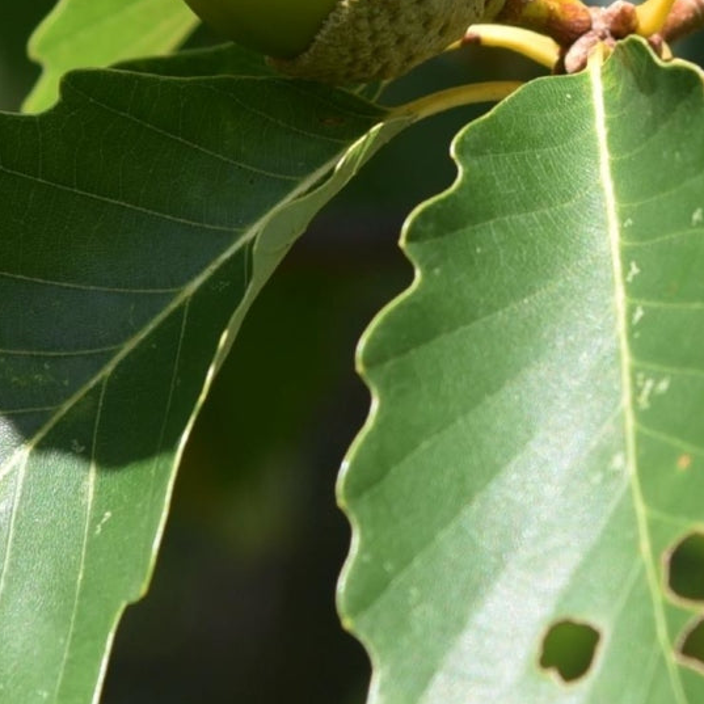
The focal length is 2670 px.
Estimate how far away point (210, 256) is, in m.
0.209
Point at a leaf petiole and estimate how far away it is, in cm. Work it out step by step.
Pixel: (455, 98)
Opposite edges: (391, 112), (521, 85)
Span in pixels = √((521 − 391)² + (112 − 85)²) = 133 px
Real span ≈ 1.1 cm
Distance = focal length × real span ÷ span in pixels = 2670 × 1.1 ÷ 133 = 22.1 cm
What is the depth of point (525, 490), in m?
0.178
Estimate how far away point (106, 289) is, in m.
0.208
